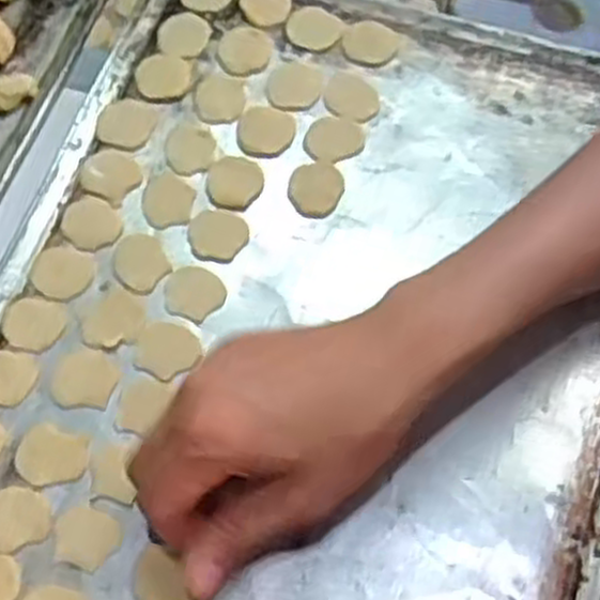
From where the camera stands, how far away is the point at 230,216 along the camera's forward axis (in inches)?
18.79

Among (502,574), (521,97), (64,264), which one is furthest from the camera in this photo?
(521,97)

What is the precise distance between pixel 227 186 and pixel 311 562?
0.210 meters

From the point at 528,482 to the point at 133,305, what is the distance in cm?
21.9

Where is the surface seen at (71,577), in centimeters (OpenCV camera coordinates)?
(-10.7, 13.0, 38.9)

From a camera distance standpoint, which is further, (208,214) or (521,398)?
(208,214)

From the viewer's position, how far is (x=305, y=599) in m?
0.381

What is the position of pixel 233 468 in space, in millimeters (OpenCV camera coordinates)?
(-26, 68, 337)

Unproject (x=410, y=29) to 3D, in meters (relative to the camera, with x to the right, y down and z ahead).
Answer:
(0.064, -0.154, 0.530)

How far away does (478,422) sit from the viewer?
41.5cm

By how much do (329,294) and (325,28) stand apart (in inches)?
6.63

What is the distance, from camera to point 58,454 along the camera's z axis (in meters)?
0.418

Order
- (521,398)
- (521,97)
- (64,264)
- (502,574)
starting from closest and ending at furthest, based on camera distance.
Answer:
(502,574) → (521,398) → (64,264) → (521,97)

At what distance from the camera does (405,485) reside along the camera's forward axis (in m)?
0.403

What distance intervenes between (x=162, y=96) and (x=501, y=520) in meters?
0.301

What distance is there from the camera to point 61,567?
1.282 feet

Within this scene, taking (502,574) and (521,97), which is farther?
(521,97)

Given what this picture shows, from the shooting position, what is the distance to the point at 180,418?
13.79 inches

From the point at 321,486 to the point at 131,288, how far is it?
16.9 centimetres

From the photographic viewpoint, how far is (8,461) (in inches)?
16.36

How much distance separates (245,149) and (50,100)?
0.126 m

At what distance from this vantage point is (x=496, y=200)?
1.595 ft
